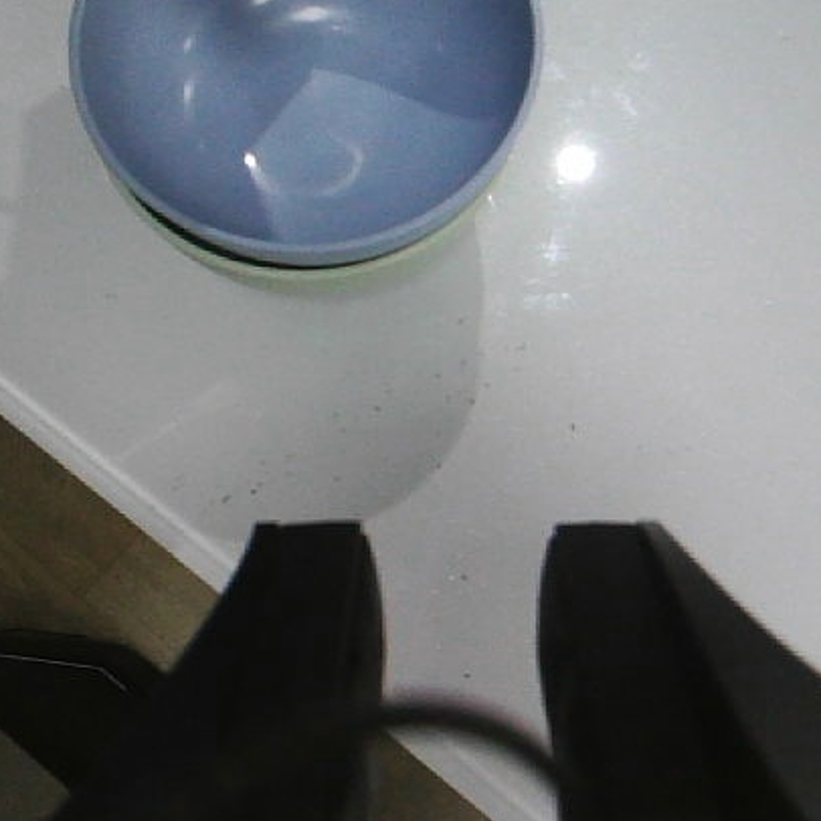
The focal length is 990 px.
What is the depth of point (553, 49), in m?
0.395
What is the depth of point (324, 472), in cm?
32.7
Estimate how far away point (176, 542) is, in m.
0.319
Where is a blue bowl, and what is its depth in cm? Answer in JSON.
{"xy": [310, 104], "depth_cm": 35.8}
